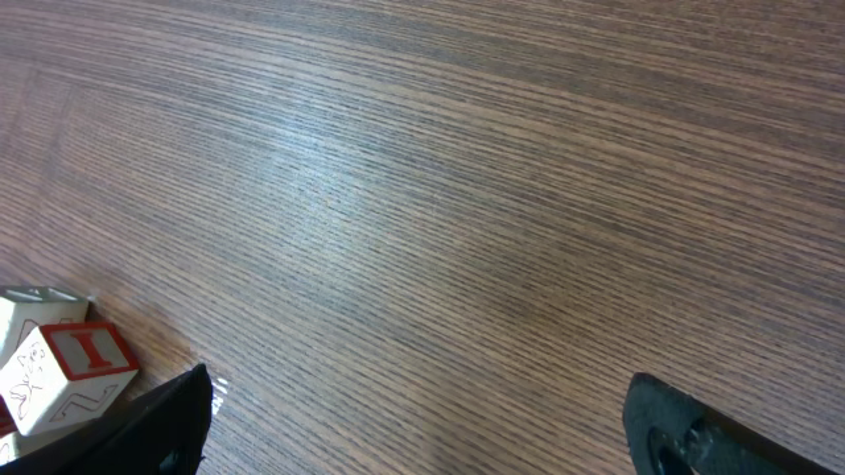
what sideways move puts the gripper in line with the cube at (69, 371)?
a. right: 13.1 cm b. left: 13.1 cm
-> b.
Tell me the distance from the viewpoint to the cube at (69, 371).
a. 3.8 cm b. 7.7 cm c. 15.9 cm d. 32.8 cm
-> c.
